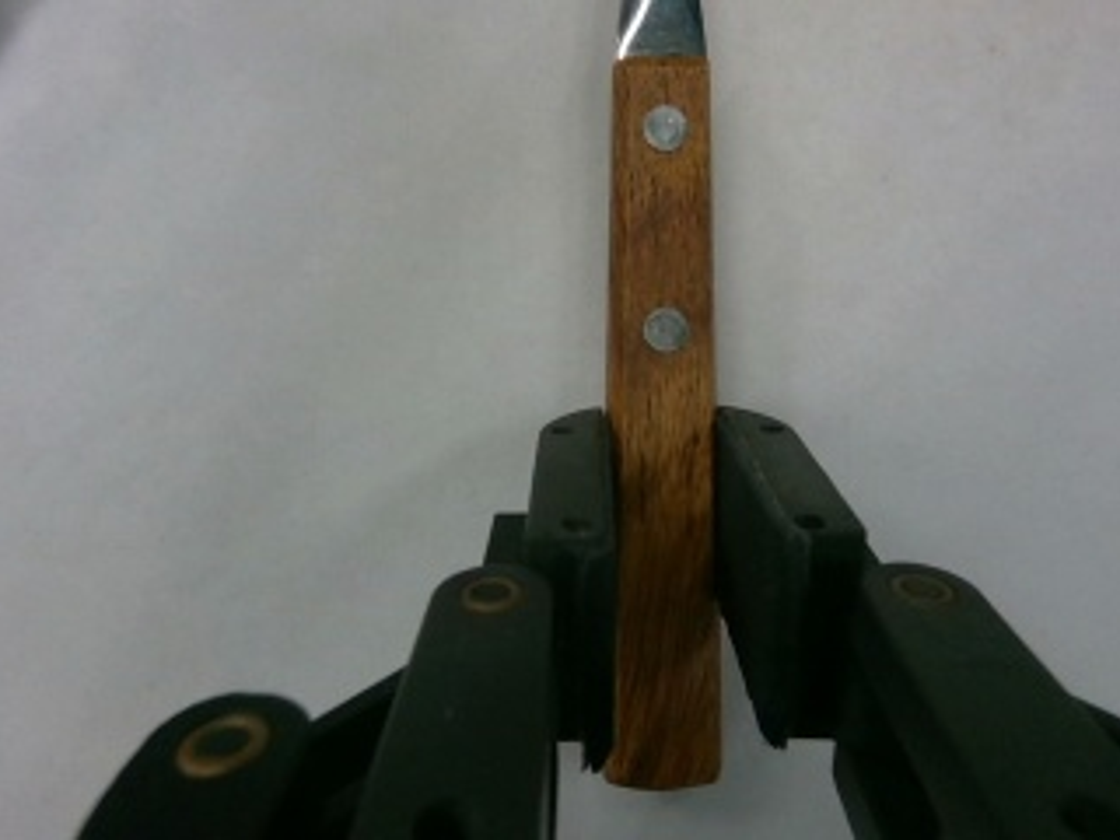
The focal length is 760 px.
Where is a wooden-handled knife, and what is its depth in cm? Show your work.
Position in the image: (663, 379)
Opposite edges: (607, 395), (712, 395)
Span in the image = 712 - 607 = 105 px
Actual span ~ 1.2 cm
Distance = focal length * actual span / span in the image = 760 * 1.2 / 105 = 8.7 cm
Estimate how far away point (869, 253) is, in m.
0.11
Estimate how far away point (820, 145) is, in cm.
11.3
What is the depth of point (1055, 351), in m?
0.11
